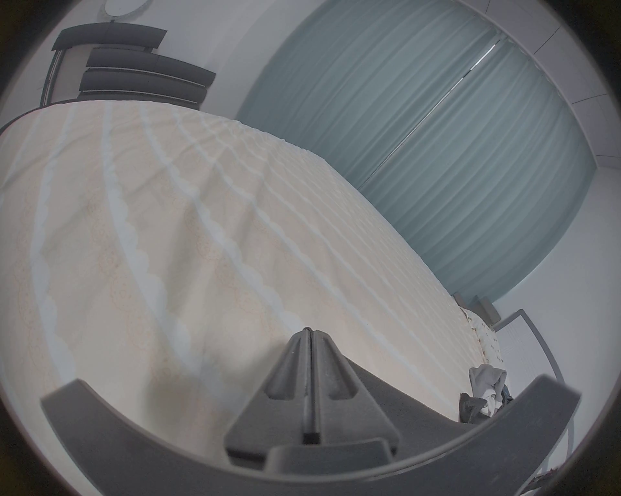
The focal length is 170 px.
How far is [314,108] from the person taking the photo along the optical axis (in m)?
1.29

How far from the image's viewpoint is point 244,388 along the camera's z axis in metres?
0.08

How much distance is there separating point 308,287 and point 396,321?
0.18m

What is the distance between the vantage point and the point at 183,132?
22.1cm

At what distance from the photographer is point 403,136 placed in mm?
1087

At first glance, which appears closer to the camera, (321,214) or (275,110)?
(321,214)

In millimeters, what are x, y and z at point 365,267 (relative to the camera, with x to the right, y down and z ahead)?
(105, 38, 308)

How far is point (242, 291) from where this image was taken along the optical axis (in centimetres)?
12.9

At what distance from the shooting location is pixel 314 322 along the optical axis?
0.15 m

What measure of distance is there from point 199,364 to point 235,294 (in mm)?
59

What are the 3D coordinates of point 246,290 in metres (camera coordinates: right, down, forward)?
(-0.053, 0.035, 0.132)

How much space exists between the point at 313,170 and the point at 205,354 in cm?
63.7

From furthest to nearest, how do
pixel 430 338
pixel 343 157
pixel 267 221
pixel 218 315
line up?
pixel 343 157
pixel 430 338
pixel 267 221
pixel 218 315

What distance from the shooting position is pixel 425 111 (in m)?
0.93

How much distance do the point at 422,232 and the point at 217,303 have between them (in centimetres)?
152.6

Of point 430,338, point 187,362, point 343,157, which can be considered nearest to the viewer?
point 187,362

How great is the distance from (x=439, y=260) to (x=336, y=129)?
1.47 metres

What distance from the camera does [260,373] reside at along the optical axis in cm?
9.5

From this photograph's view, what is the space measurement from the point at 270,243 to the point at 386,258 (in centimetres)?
35.9

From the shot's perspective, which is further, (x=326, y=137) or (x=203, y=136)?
(x=326, y=137)

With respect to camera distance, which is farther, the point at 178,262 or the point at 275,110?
the point at 275,110

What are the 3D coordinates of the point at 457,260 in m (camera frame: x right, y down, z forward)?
(1.290, 0.109, 1.176)

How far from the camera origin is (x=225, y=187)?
0.660 ft
